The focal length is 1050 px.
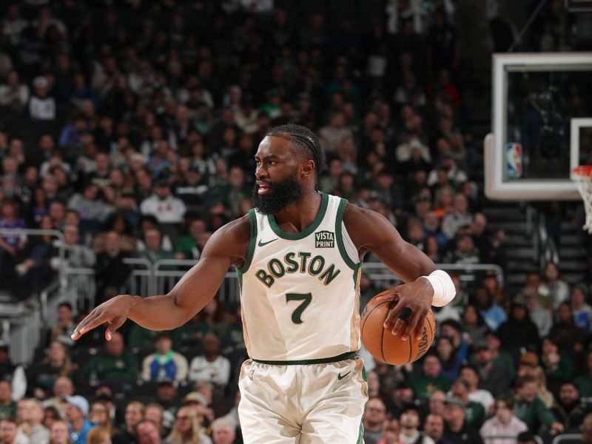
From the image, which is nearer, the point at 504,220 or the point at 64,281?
the point at 64,281

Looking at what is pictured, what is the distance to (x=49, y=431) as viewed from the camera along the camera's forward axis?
10094 mm

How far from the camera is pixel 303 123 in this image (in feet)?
49.6

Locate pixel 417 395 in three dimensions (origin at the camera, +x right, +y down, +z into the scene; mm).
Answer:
(1305, 1861, 11227)

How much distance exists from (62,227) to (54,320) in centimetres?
119

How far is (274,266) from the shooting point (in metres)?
5.14

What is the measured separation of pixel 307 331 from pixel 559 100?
575 cm

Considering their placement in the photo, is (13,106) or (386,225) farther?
(13,106)

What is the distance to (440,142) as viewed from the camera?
50.1ft

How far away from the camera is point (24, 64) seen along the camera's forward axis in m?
16.5

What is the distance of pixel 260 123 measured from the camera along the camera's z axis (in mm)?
15258

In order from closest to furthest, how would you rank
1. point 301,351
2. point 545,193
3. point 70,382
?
point 301,351
point 545,193
point 70,382

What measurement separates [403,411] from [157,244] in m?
4.02

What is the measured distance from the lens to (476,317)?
39.9 feet

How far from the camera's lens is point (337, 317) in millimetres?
5172

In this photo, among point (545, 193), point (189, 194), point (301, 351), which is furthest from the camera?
point (189, 194)

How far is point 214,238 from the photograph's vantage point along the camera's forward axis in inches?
205

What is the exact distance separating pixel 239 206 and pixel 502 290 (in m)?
3.50

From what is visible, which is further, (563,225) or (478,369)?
(563,225)

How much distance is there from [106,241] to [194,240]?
1.08 metres

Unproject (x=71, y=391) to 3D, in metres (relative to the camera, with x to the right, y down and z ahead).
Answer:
(-2.32, 1.76, 10.83)

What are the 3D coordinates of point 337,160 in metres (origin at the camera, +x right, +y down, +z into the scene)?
(0.57, -0.84, 14.32)

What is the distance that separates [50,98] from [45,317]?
4.60 m
